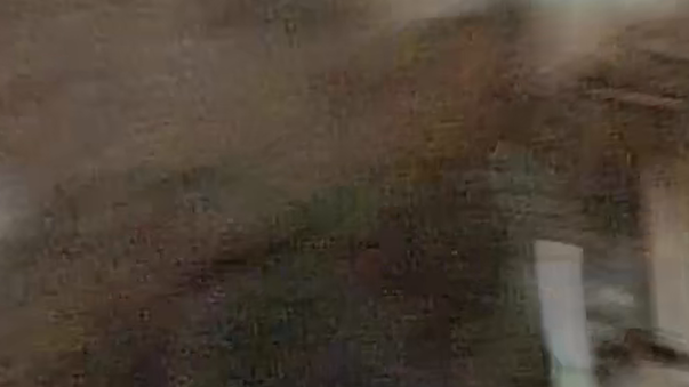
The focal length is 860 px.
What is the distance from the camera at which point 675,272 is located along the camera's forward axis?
63.5 cm

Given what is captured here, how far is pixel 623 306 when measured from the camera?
64.7 centimetres

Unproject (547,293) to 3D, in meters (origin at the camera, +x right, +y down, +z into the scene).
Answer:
(0.163, 0.080, 0.666)

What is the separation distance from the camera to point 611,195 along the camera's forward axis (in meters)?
0.648

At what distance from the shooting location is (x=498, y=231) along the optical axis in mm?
671

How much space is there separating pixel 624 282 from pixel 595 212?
2.28 inches

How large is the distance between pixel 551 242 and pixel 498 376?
0.114m

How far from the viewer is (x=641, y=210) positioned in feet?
2.102

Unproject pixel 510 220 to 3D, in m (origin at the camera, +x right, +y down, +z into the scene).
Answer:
(0.132, 0.022, 0.668)

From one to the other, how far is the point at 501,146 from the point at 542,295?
121 mm

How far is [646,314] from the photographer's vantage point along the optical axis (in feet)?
2.105

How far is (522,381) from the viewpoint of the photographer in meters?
0.664

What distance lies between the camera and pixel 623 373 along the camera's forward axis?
2.115 feet

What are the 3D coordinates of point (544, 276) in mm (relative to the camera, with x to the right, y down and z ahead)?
(160, 66, 666)

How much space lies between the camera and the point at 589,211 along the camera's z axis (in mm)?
654
